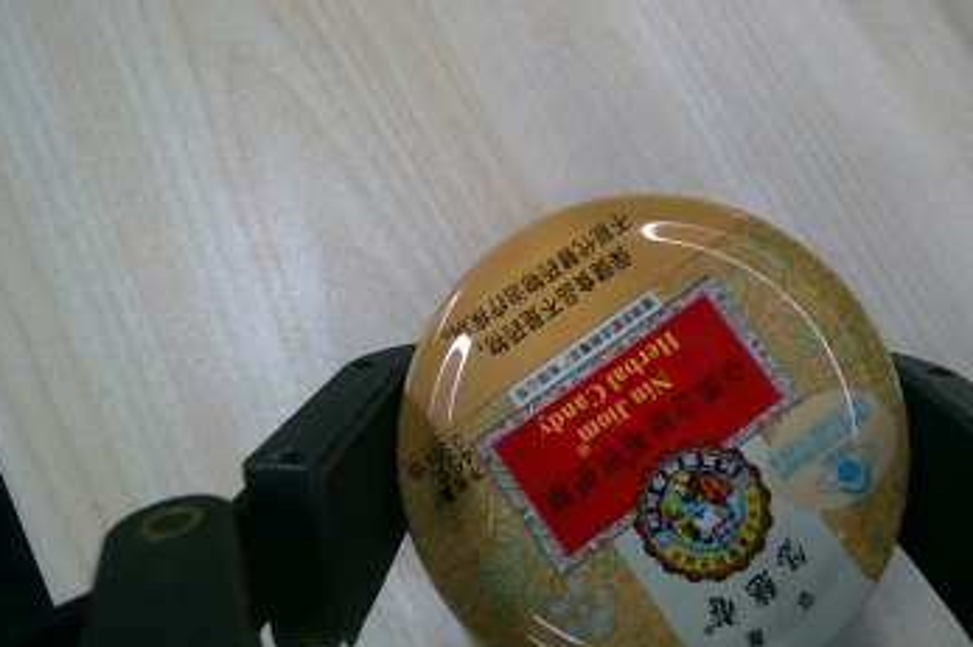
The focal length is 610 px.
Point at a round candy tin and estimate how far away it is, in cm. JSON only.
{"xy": [651, 429], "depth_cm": 7.1}
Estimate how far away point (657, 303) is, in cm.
7.3
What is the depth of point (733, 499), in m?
0.070
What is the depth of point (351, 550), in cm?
6.7
